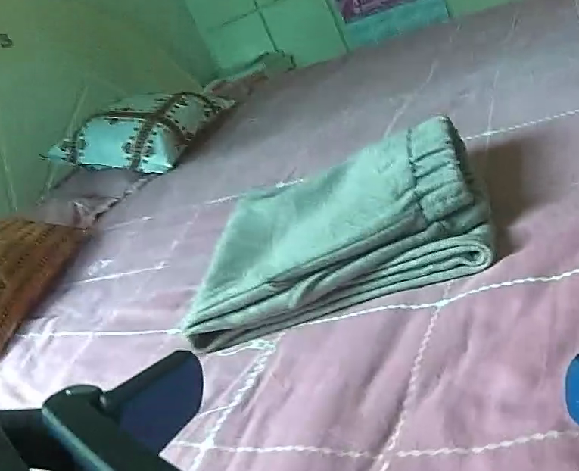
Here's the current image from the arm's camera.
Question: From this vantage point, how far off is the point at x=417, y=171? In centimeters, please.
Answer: 54.7 cm

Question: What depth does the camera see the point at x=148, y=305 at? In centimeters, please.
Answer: 69.4 cm

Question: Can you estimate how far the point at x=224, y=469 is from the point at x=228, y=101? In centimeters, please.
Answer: 125.2 cm

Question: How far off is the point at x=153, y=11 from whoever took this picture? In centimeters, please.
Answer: 199.6 cm

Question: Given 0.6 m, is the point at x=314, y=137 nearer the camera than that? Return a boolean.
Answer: false

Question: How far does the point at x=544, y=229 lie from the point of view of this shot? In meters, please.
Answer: 0.436 m

